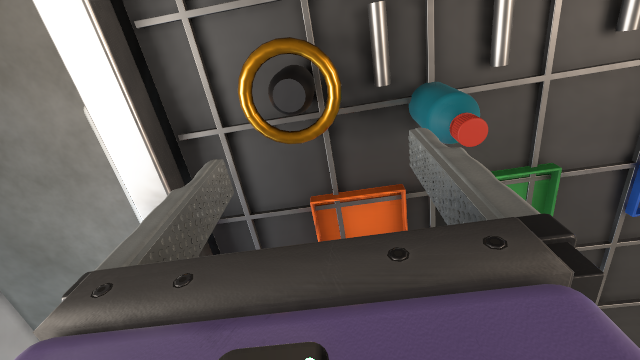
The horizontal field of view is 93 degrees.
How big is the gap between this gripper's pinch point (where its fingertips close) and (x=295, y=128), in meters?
0.241

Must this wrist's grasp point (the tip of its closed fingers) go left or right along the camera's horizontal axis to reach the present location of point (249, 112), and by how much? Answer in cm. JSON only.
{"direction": "left", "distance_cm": 7.7}

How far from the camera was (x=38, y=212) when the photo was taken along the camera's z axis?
55.77 inches

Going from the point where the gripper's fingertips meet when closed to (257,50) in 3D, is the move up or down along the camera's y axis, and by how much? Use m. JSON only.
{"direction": "up", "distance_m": 0.123}

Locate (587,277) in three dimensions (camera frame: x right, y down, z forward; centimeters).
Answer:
(6.0, 2.2, 6.8)

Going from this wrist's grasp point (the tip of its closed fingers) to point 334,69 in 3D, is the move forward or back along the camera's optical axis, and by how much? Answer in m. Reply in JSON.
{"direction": "forward", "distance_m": 0.136}

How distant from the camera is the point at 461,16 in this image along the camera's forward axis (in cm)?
35.5

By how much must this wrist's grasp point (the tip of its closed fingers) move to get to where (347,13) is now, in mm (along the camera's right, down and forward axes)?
(34, -184, 170)

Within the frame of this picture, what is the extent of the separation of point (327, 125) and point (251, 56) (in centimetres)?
10.8

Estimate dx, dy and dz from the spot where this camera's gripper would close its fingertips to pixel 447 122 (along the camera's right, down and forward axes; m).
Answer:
(0.130, -0.047, 0.121)

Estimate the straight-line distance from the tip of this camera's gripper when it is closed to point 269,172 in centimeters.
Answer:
27.1

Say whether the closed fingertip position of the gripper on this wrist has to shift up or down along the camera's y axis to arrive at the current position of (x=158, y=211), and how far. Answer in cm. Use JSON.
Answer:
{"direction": "down", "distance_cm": 2.4}

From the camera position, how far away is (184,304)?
65 millimetres

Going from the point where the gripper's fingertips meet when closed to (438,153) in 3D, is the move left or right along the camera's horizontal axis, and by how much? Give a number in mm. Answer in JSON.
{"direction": "right", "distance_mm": 56}

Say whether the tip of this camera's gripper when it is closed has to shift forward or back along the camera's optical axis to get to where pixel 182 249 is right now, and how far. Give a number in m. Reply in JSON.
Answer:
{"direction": "back", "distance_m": 0.058}

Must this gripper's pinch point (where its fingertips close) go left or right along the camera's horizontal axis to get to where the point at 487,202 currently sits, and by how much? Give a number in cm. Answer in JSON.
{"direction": "right", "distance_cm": 5.5}

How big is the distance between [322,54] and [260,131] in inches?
4.28

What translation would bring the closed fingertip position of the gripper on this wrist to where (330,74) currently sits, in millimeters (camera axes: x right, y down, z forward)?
(13, -101, 136)

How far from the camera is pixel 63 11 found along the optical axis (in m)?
0.320

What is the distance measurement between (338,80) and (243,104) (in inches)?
4.23
